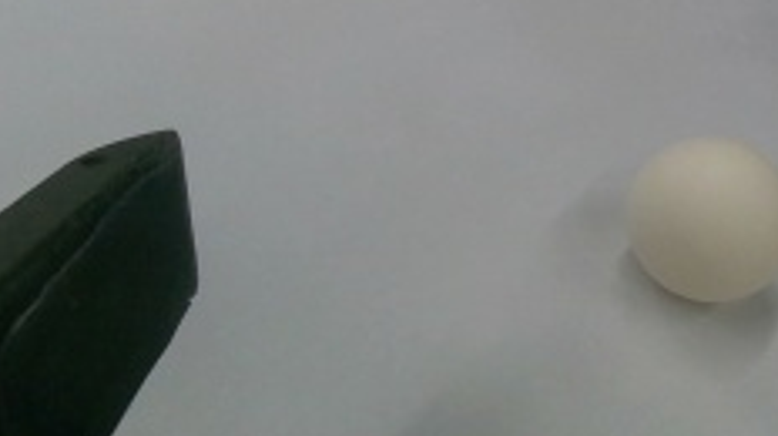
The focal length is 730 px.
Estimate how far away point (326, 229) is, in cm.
19.1
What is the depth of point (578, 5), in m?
0.30
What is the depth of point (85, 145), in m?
0.21
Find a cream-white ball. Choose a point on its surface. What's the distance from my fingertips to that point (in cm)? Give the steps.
Where the fingertips would meet: pixel (525, 159), depth ~ 11.4 cm
Cream-white ball: pixel (712, 219), depth ~ 16.3 cm
Forward = object depth - fingertip depth = 16.3 - 11.4 = 4.9 cm
Right of the fingertips ~ 4.6 cm
Down from the fingertips ~ 1.7 cm
Distance = sqrt(forward**2 + right**2 + down**2) = sqrt(4.9**2 + 4.6**2 + 1.7**2) = 6.9 cm
